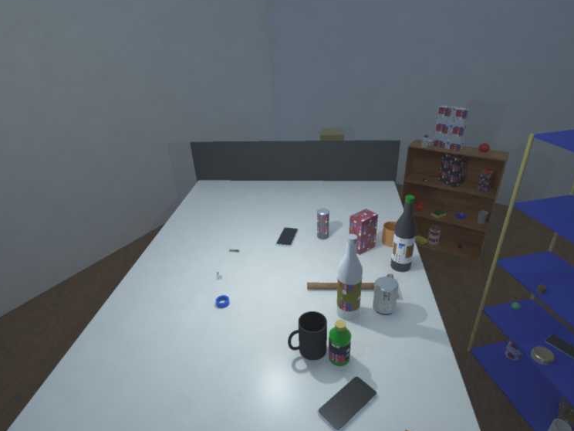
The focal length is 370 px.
Where along the depth axis is the phone seen at (x=287, y=237), counting from the camera in meters?

approximately 1.64 m

Could you check which is nearer to the camera, the mug seen at (x=308, y=340) or pixel (x=376, y=300)?

the mug seen at (x=308, y=340)

I need to know which is nearer the camera, the bottle seen at (x=404, y=238) or pixel (x=360, y=398).

pixel (x=360, y=398)

Range to pixel (x=565, y=286) in meters?

approximately 1.62 m

Work out how far pixel (x=430, y=314) is from the camera's viewpoint. [meters]

approximately 1.21 m

Please verify whether the lens is less than 0.5 m from pixel (x=318, y=377). Reply YES or NO.

NO

Please determine whether pixel (x=462, y=111) is closer to the camera than pixel (x=329, y=315). Reply YES or NO.

NO

